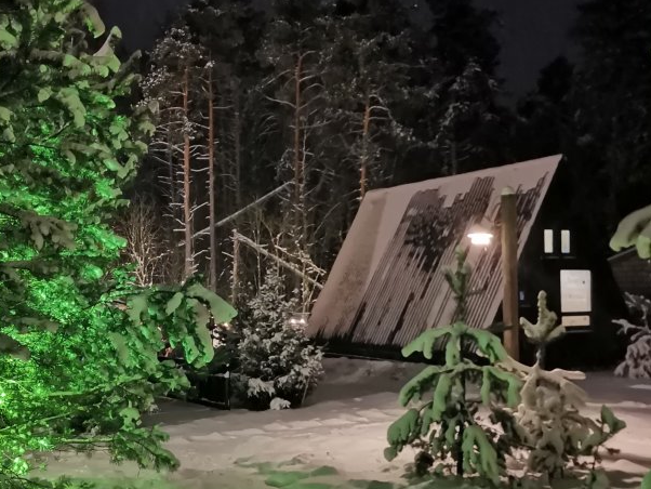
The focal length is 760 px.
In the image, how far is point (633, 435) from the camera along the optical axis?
1140 cm

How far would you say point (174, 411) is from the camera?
15.5 m

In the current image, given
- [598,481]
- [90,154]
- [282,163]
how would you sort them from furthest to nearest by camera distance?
[282,163], [598,481], [90,154]

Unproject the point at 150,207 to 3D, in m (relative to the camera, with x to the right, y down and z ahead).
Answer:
(-8.64, -1.85, 36.99)

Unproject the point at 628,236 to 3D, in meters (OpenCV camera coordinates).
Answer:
(1.37, -0.03, 3.59)

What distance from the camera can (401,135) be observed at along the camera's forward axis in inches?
1357

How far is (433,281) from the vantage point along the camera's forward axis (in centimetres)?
1981

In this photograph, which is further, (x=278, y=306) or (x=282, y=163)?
(x=282, y=163)

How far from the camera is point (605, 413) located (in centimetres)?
826

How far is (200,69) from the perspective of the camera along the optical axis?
33161mm

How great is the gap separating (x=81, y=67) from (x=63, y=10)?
0.63 meters

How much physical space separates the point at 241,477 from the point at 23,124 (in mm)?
5591

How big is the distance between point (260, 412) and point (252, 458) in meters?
4.27

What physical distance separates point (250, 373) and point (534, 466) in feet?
26.6

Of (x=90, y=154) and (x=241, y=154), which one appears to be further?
(x=241, y=154)

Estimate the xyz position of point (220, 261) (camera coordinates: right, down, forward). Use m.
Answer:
(-5.51, 0.87, 39.22)

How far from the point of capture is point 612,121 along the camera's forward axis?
134 ft

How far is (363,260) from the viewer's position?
2255 centimetres

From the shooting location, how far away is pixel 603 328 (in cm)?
2074

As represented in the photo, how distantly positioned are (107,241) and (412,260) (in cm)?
1563

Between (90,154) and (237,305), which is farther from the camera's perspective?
(237,305)

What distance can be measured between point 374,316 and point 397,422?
12150 mm

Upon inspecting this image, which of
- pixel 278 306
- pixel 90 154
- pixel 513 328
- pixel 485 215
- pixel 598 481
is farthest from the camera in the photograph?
pixel 485 215
